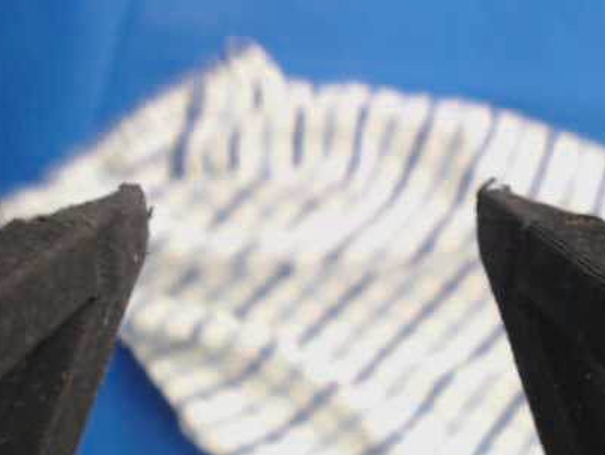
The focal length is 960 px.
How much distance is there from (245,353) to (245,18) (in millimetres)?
181

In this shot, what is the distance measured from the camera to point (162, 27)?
48.4 cm

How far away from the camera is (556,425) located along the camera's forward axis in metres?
0.13

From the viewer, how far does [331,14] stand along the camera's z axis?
48.2cm

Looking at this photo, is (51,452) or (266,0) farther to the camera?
(266,0)

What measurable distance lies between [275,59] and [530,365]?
351 mm

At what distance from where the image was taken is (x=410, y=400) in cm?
38.1

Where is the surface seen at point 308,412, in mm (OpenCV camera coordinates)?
(2, 73, 384)

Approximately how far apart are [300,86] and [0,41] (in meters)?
0.16

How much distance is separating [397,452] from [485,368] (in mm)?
49

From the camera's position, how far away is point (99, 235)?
14.1 cm

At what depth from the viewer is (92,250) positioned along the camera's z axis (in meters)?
0.14

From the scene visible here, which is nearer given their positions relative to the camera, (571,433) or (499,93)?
(571,433)

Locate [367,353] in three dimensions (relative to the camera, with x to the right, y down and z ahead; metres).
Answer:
(0.026, 0.050, 0.384)

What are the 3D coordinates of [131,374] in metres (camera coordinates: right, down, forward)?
(-0.072, 0.062, 0.404)

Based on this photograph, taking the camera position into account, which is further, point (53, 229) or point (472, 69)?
point (472, 69)

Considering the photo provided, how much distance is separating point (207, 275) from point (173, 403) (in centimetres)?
5.6

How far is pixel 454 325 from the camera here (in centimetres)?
38.2

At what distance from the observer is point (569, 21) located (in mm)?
472

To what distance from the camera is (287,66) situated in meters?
0.47

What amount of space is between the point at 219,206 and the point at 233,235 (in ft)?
0.05
